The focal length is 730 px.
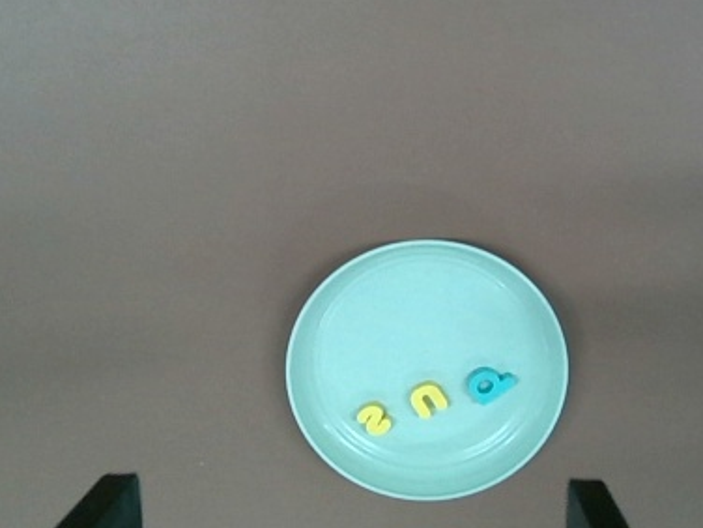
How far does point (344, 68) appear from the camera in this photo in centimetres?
48.1

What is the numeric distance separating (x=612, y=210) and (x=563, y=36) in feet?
0.406

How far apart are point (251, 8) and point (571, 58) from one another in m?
0.214

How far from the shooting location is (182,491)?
0.582 meters

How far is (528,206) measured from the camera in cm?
49.5

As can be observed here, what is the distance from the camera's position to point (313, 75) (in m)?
0.484

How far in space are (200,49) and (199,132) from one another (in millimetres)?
55

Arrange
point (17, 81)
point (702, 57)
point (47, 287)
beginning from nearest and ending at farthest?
point (702, 57)
point (17, 81)
point (47, 287)

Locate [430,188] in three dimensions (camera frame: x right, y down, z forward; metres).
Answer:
(0.056, -0.053, 0.498)

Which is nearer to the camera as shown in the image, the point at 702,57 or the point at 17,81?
the point at 702,57

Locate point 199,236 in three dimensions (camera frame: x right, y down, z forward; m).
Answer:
(-0.107, -0.020, 0.523)

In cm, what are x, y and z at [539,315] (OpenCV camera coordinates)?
(13.1, 3.6, 49.7)

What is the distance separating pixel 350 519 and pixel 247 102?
0.328 m

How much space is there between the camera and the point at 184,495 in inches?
22.94

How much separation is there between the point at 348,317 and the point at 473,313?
0.090 m

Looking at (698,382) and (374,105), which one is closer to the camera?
(374,105)

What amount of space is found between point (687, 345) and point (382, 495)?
25.6 centimetres

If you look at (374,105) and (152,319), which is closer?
(374,105)

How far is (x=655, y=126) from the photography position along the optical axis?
471 millimetres

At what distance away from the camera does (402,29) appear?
0.470 m

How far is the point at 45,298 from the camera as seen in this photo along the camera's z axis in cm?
54.7

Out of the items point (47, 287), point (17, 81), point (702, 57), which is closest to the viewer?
point (702, 57)

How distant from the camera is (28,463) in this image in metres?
0.586
